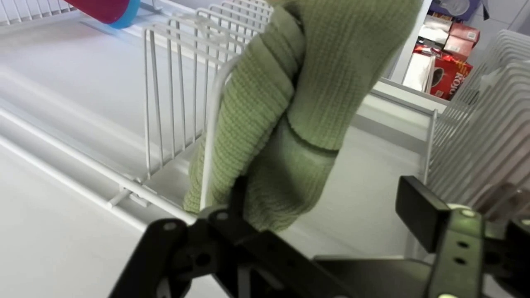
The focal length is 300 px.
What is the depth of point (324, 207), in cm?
24.9
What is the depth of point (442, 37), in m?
0.869
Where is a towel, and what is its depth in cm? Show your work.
Position in the image: (309, 67)
Edges: (239, 61), (350, 122)
Apparent size = sqrt((350 - 239)^2 + (122 - 61)^2) = 127 px
Actual size ≈ 5.5 cm
Distance = focal length * actual size / apparent size = 300 * 5.5 / 127 = 13.0 cm
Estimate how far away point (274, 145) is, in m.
0.153
